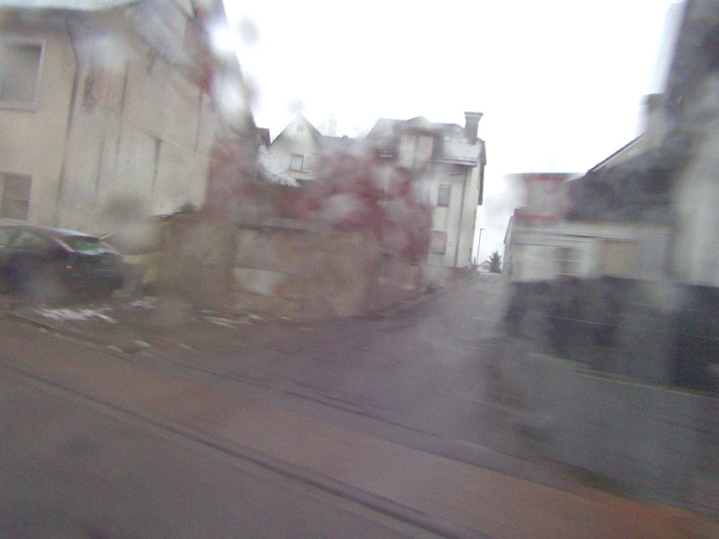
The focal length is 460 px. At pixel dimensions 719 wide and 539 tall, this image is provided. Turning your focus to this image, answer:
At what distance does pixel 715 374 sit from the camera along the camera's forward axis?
3.56 meters

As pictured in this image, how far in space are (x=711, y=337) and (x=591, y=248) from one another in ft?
19.5

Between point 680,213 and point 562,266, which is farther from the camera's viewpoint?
point 562,266

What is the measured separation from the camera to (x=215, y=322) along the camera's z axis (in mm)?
9458

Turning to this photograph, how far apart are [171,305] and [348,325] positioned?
422 centimetres

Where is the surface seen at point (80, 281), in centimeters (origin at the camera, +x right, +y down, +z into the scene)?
(-570, 24, 979)

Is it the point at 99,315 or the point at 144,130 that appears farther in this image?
the point at 144,130

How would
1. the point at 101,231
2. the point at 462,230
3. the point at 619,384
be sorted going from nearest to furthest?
1. the point at 619,384
2. the point at 101,231
3. the point at 462,230

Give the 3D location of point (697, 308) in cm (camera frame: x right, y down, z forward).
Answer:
(275, 31, 362)

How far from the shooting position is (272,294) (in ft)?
36.3

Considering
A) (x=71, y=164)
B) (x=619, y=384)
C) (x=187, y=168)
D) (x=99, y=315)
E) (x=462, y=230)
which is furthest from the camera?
(x=462, y=230)

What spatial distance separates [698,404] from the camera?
11.6ft

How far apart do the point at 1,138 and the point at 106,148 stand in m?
2.52

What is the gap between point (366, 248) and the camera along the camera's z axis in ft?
36.3

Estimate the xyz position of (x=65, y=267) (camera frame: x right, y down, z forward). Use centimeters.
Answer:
(-590, -4, 963)

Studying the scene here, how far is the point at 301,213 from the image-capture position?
11029 millimetres

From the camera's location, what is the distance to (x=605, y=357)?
3.85 m

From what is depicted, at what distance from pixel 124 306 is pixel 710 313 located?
10.6 m

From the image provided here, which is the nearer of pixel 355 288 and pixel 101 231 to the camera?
pixel 355 288

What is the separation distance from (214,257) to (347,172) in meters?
3.79

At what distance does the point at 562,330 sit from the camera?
4.78 metres

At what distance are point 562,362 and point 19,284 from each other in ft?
34.1

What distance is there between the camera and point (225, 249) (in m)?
11.4
